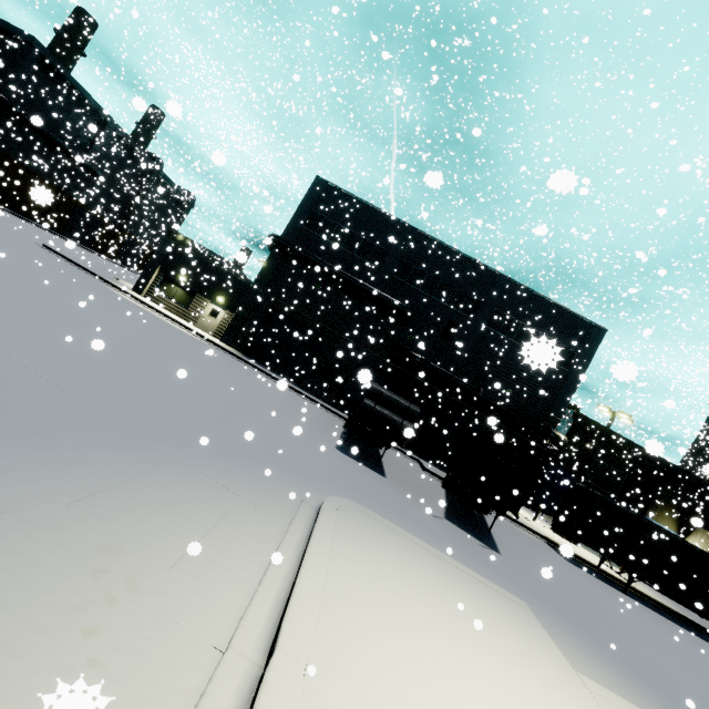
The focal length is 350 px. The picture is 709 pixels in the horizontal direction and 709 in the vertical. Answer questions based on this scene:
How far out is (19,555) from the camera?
3203 mm

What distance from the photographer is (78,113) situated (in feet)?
134

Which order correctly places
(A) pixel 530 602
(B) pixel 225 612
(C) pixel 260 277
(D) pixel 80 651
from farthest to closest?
(C) pixel 260 277 → (A) pixel 530 602 → (B) pixel 225 612 → (D) pixel 80 651

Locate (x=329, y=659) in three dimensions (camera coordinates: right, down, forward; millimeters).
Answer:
(-254, 3111, 3613)

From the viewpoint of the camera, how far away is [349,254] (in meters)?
27.4

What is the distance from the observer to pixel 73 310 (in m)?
12.8

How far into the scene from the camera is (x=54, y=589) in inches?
122

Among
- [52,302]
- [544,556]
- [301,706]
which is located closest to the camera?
[301,706]

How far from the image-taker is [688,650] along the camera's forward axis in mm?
14125

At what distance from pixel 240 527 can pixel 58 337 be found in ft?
25.4

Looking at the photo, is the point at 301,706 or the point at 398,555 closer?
the point at 301,706

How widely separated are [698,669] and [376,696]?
1636cm

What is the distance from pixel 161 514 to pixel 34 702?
2.51 m

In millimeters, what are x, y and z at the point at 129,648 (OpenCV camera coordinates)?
(-1874, 2445, 2947)

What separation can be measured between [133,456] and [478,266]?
86.5 ft

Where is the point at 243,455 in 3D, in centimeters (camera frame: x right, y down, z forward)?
(-263, 240, 838)

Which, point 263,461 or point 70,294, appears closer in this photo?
point 263,461

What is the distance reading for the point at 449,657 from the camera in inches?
187

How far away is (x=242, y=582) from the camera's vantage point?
14.5ft

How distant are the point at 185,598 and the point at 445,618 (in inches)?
162

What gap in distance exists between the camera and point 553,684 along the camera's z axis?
5547 millimetres

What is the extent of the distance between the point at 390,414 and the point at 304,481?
6.41 metres

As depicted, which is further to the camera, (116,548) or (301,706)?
(116,548)
